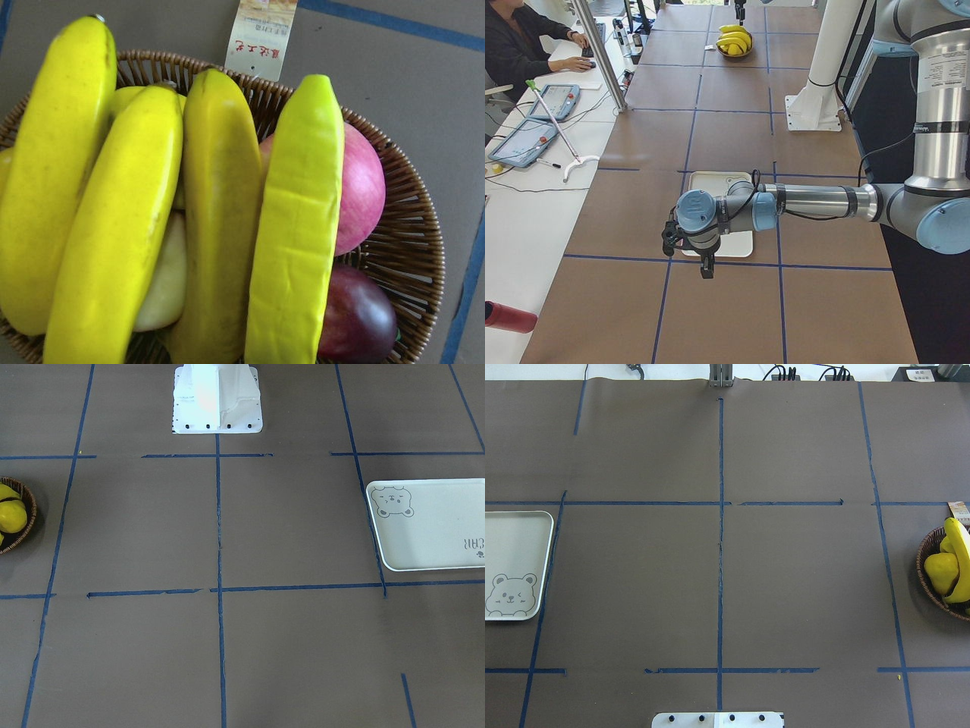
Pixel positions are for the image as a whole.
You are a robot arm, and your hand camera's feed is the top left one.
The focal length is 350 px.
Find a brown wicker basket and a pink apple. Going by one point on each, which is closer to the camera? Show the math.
Brown wicker basket: at (409, 227), depth ≈ 23.1 cm
Pink apple: at (363, 189), depth ≈ 18.1 cm
Depths: 18.1 < 23.1
Closer: pink apple
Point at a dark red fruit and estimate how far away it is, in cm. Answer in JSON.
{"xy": [357, 318], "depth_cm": 20.3}
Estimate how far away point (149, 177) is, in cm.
16.0
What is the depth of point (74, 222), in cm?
16.1
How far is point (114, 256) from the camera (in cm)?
15.1
